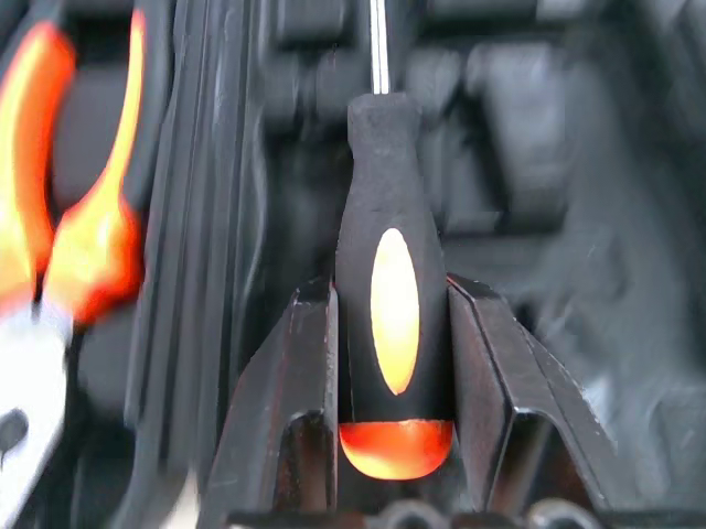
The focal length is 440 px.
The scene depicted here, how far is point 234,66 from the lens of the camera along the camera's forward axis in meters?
0.116

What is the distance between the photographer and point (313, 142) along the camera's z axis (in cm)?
11.9

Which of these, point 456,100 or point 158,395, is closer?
point 158,395

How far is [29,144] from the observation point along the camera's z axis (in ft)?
0.393

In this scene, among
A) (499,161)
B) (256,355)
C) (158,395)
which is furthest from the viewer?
(499,161)

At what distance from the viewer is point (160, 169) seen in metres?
0.107

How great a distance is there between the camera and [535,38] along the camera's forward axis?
12.6 centimetres

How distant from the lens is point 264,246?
0.356ft

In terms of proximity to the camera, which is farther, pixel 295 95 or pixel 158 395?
pixel 295 95

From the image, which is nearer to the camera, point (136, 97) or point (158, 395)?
point (158, 395)

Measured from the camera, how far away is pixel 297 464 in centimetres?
5.9

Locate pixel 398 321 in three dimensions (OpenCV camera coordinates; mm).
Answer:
(8, 10, 77)

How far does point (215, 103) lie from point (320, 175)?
33 mm

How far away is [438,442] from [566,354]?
46 millimetres

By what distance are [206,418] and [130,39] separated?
0.119m

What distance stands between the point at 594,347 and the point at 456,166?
0.056 metres

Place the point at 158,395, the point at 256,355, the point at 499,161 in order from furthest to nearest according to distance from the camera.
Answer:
the point at 499,161 > the point at 158,395 > the point at 256,355

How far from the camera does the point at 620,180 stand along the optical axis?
0.379ft

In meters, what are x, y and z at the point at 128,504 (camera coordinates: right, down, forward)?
(-0.044, 0.047, 0.086)

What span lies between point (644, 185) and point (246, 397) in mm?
115

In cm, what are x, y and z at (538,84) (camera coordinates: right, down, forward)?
(5.3, -5.1, 12.2)

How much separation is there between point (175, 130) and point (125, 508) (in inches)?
3.43

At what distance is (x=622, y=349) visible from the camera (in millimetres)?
103
